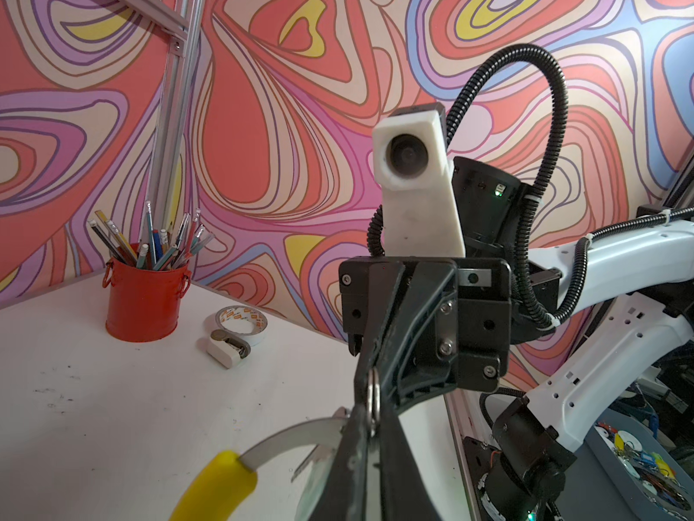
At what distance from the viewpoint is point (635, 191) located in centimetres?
53.6

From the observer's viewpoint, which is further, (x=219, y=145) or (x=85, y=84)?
(x=219, y=145)

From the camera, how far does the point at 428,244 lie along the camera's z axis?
17.7 cm

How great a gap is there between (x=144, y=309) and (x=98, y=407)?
5.02 inches

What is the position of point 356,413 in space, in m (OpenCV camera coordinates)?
(0.003, 0.042, 0.087)

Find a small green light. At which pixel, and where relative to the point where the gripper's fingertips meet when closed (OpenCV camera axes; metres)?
[499,190], offset (0.107, -0.098, 0.114)

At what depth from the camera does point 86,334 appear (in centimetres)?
46.1

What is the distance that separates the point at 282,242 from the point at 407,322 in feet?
1.95

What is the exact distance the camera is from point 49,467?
0.31 metres

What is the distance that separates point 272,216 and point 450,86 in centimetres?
44.9

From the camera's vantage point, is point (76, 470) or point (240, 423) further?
point (240, 423)

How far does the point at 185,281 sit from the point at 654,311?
0.65 m

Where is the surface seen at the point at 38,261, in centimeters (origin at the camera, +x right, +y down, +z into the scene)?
(-49.6, 0.1, 52.2)

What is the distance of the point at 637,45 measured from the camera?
47.7 centimetres

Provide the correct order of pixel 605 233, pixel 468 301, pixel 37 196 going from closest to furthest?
pixel 468 301 < pixel 605 233 < pixel 37 196

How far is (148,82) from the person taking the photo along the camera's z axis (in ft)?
1.93

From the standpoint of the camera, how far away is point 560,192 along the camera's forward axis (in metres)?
0.56

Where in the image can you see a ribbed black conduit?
(559, 113)

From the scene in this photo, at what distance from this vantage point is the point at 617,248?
27.5 centimetres
